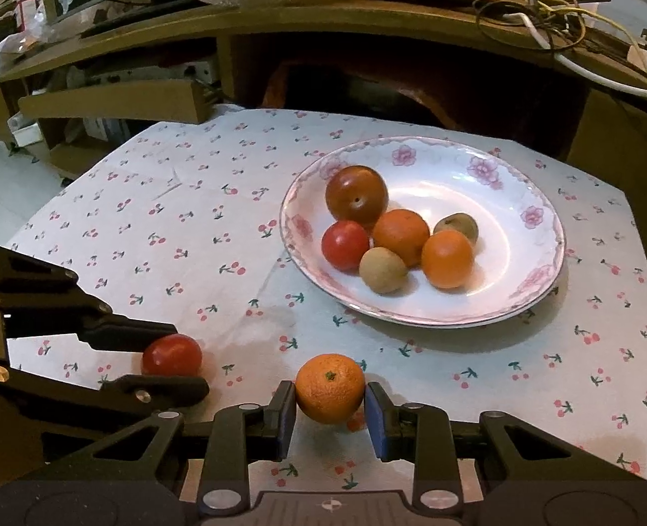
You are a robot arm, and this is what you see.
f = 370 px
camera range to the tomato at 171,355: 16.6 centimeters.
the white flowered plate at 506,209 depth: 24.4 centimeters.
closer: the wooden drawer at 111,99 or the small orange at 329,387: The small orange.
